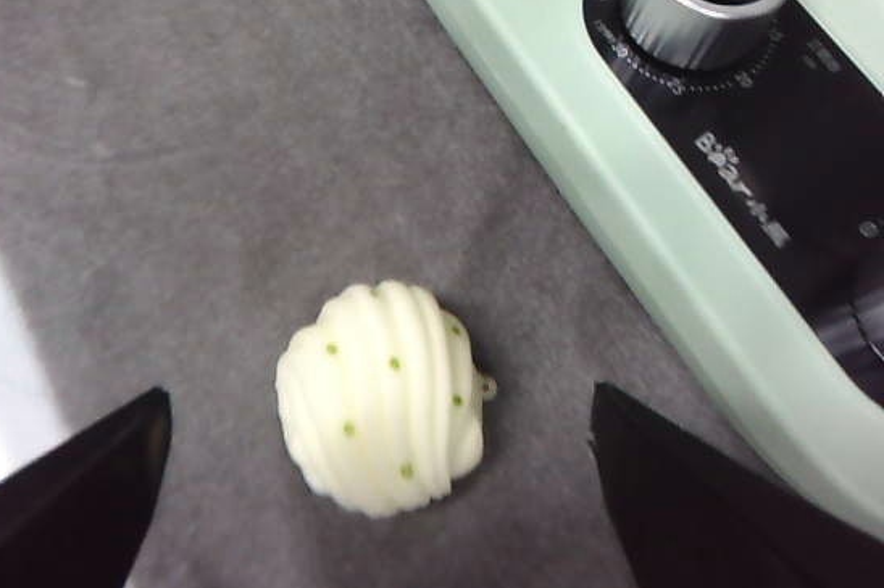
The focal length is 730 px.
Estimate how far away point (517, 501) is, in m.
0.191
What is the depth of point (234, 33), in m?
0.243
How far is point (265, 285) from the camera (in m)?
0.213
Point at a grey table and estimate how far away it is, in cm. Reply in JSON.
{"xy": [176, 142], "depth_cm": 22.9}
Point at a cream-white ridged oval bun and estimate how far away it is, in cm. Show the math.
Position in the image: (383, 398)
Edge pixels: (328, 301), (436, 498)
Apparent size = sqrt((436 - 328)**2 + (498 - 301)**2) = 225 px
Physical size ~ 5.3 cm
Distance from the camera = focal length * physical size / apparent size = 730 * 5.3 / 225 = 17.2 cm
